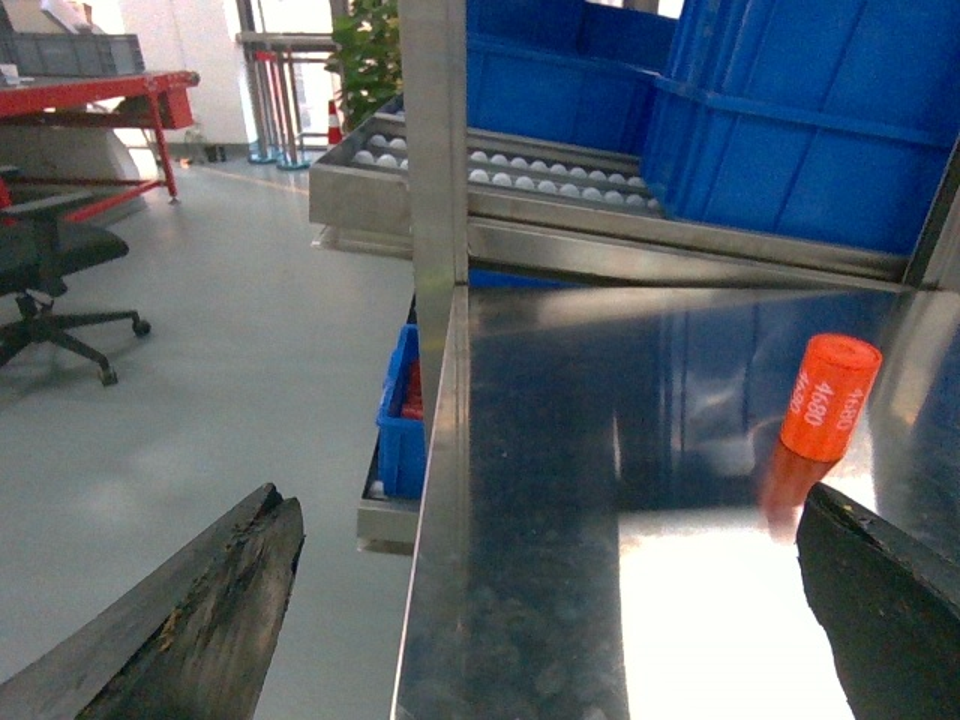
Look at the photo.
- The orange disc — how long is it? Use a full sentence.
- The maximum extent of the orange disc is roughly 3.7 inches.
